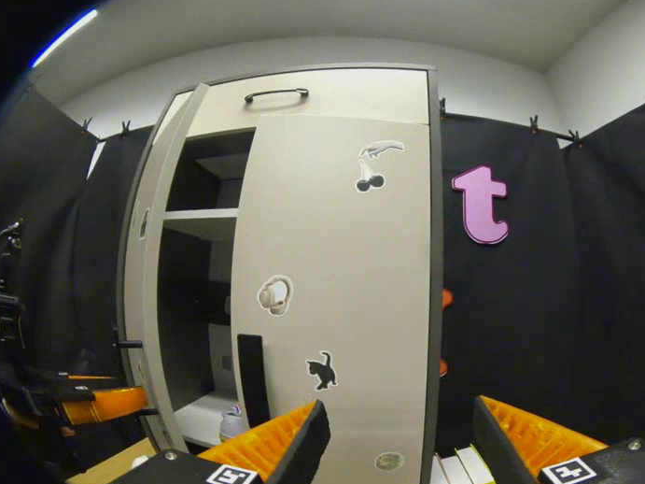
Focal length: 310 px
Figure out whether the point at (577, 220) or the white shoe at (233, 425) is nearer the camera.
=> the white shoe at (233, 425)
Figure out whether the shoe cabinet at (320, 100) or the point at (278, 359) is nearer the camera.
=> the point at (278, 359)
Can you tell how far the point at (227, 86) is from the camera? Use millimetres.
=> approx. 544mm
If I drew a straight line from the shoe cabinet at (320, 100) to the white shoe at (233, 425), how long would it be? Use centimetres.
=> approx. 70.6cm
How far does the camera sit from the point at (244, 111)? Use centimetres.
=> approx. 51.2cm
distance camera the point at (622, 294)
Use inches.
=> approx. 20.6in
